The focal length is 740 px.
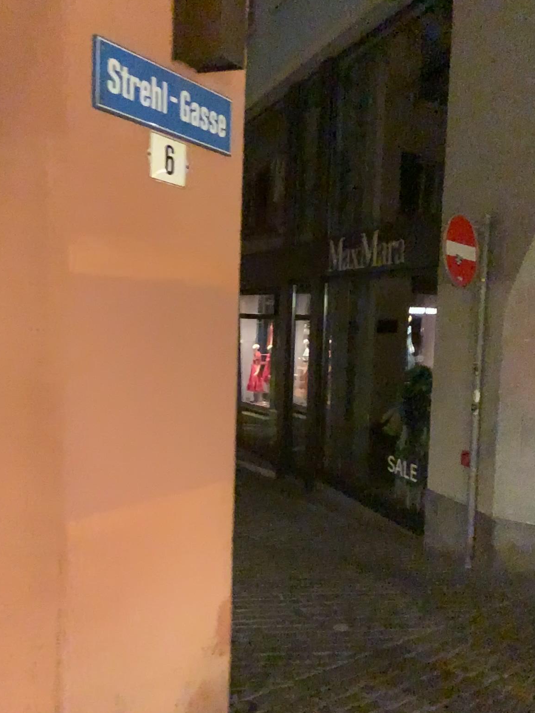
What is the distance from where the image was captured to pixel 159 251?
2559 millimetres

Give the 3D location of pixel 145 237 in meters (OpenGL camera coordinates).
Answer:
(-0.41, 0.40, -2.48)

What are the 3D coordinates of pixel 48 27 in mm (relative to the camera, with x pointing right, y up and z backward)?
(-632, 950, -2136)

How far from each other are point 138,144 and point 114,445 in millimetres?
986

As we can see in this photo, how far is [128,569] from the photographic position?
2499mm

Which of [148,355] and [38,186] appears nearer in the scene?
[38,186]

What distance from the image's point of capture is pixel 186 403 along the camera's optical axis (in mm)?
2772

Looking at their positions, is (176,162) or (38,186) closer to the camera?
(38,186)

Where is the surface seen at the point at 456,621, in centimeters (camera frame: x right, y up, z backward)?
(113, -159, -438)

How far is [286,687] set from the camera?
3462 millimetres

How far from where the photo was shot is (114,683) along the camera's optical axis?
8.08 ft

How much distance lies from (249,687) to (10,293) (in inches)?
88.0

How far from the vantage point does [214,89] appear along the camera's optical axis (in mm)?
2712

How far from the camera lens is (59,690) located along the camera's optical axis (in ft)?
7.53

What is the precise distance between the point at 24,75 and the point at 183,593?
191 cm

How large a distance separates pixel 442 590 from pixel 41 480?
137 inches

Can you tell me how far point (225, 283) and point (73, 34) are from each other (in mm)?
1094

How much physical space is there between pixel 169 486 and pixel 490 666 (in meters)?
2.22

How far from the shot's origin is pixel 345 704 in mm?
3322

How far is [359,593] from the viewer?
4.77m
